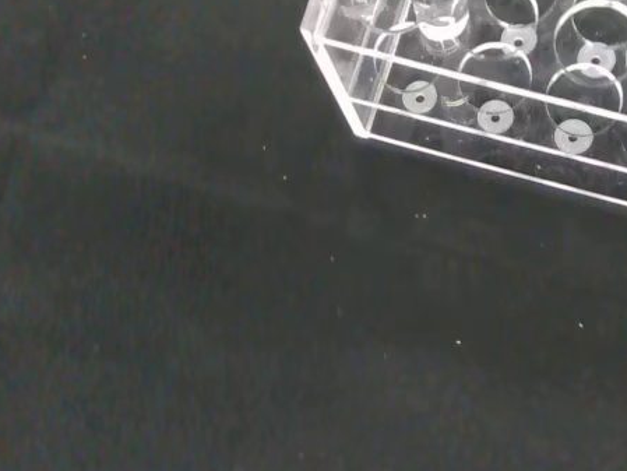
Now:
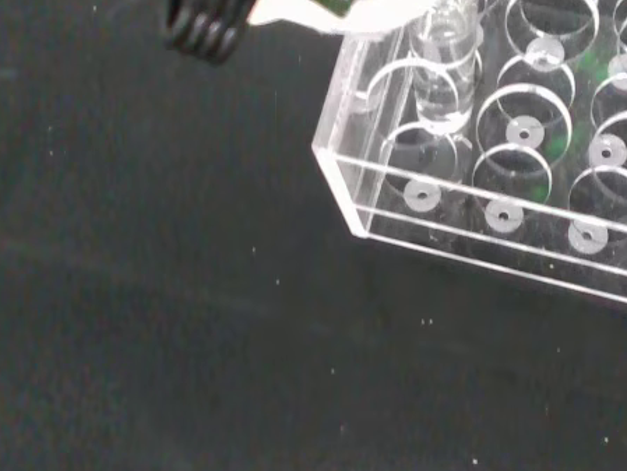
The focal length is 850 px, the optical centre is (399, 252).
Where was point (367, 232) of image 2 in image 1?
[368, 132]
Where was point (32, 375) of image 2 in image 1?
[64, 255]
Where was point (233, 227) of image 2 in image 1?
[246, 126]
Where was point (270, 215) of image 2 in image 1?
[279, 117]
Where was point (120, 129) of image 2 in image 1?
[146, 35]
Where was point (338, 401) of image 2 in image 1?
[337, 286]
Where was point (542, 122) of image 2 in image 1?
[534, 29]
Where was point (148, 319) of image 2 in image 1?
[167, 208]
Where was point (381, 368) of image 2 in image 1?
[377, 257]
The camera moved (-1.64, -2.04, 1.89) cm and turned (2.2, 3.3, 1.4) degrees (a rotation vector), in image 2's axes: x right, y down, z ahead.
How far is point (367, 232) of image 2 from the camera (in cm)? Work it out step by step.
Match in image 1: (368, 132)
Lens distortion: small
With the camera's turn undone = (368, 132) rotated by (-2.2, -3.3, -1.4) degrees = (317, 166)
Shift in y = 166 - 232 = -66 px
Pixels from centre = 166 - 252 = -86 px
Depth = (focal length * move down - pixels from centre * move ahead) / shift = (850 * (-2.04) - (-86) * 1.89) / (-66) = (-1734 - (-162.54)) / (-66) = -1571.46 / (-66) = 23.8 cm
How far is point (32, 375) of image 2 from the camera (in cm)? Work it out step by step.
Match in image 1: (64, 255)
Lens distortion: small
With the camera's turn undone = (64, 255) rotated by (-2.2, -3.3, -1.4) degrees = (6, 297)
Shift in y = 297 - 375 = -78 px
Pixels from centre = 297 - 252 = 45 px
Depth = (focal length * move down - pixels from centre * move ahead) / shift = (850 * (-2.04) - 45 * 1.89) / (-78) = (-1734 - 85.05) / (-78) = -1819.05 / (-78) = 23.3 cm
